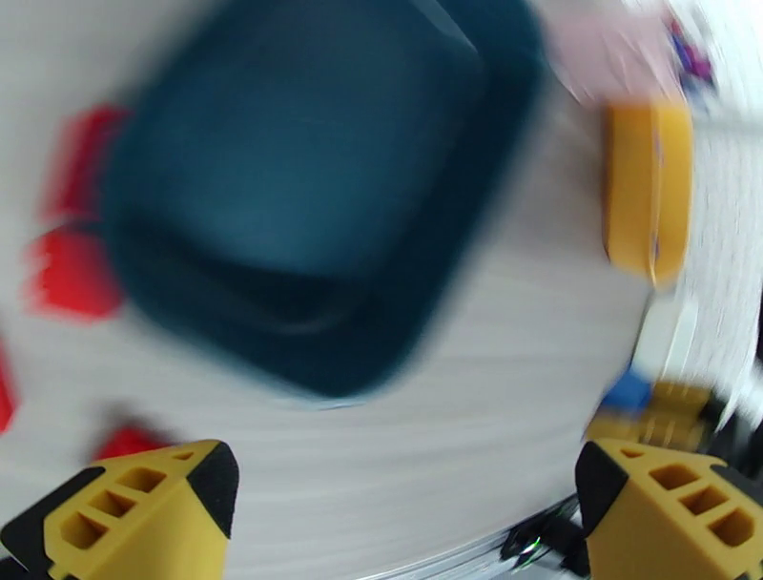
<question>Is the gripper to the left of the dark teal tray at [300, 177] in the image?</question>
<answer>No</answer>
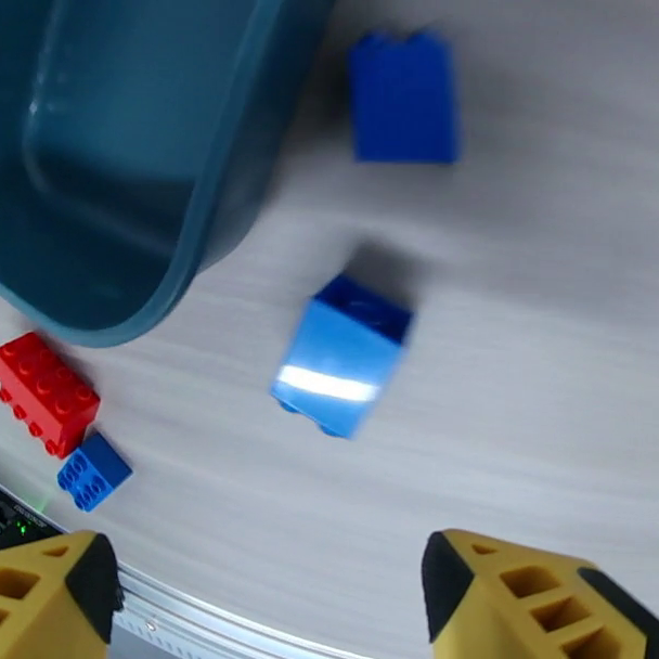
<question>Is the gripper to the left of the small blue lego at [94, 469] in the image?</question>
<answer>No</answer>
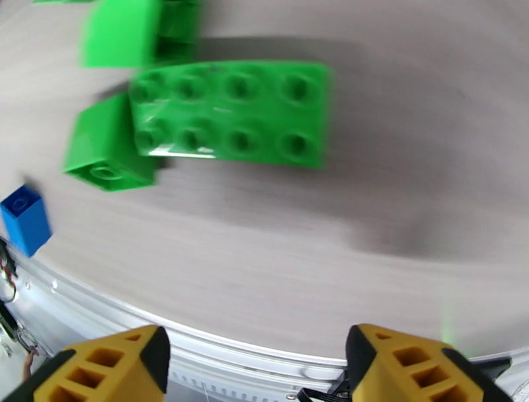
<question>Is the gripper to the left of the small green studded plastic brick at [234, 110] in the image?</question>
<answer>No</answer>
